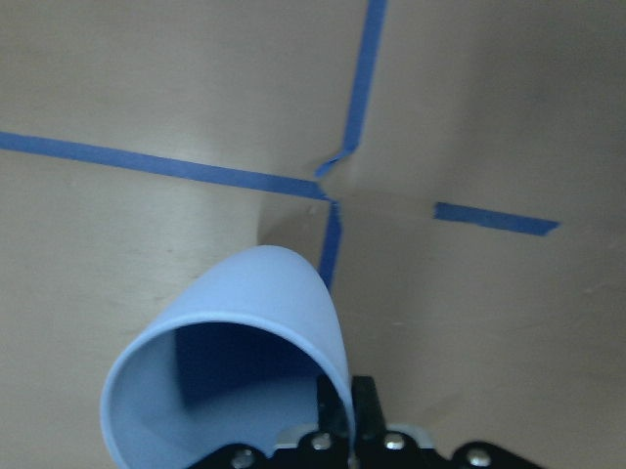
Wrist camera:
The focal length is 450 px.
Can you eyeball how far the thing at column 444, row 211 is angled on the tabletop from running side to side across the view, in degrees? 9
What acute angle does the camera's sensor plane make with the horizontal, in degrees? 14
